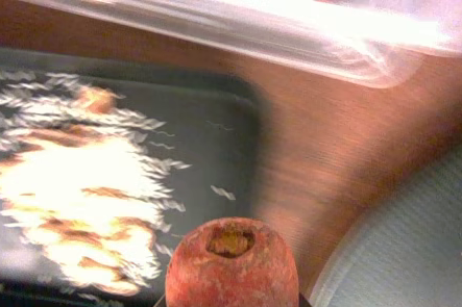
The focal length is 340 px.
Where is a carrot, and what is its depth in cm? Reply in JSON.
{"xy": [232, 275], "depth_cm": 6.7}
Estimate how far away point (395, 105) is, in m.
0.209
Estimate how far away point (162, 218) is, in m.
0.234
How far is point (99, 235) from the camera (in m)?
0.236
